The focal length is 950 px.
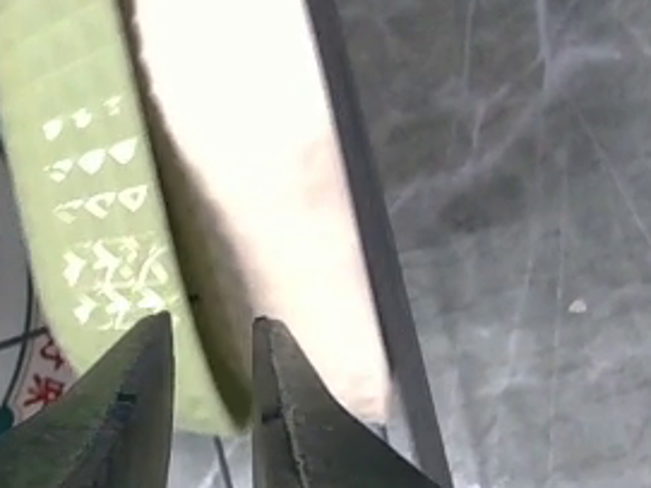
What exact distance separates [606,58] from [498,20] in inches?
1.36

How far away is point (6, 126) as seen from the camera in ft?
0.64

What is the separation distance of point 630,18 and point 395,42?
7.2 cm

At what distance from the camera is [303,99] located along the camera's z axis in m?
0.17

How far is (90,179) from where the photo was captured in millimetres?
184

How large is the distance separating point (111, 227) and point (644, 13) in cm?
18.3

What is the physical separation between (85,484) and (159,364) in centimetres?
4.4

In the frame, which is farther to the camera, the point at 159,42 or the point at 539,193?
the point at 539,193

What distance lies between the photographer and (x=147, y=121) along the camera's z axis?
0.583 feet

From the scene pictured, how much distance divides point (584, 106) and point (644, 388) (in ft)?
0.29

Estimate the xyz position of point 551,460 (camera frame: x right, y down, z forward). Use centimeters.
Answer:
(7.2, 7.0, 31.3)

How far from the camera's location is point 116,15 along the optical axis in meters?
0.18

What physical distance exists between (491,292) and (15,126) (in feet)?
0.57

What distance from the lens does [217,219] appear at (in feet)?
0.59

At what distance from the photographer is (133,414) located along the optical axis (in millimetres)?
102

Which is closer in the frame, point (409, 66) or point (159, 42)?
point (159, 42)

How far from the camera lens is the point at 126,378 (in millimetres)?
112

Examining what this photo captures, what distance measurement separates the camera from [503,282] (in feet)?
1.02

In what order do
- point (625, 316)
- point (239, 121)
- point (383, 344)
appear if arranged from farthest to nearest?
point (625, 316) → point (383, 344) → point (239, 121)

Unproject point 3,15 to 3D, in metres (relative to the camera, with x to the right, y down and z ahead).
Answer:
(-0.067, -0.048, 0.191)

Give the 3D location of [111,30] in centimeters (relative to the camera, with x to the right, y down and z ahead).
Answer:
(-4.1, -4.1, 17.7)

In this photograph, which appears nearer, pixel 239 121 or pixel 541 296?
pixel 239 121

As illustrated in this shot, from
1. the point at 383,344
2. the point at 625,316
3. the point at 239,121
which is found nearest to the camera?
the point at 239,121
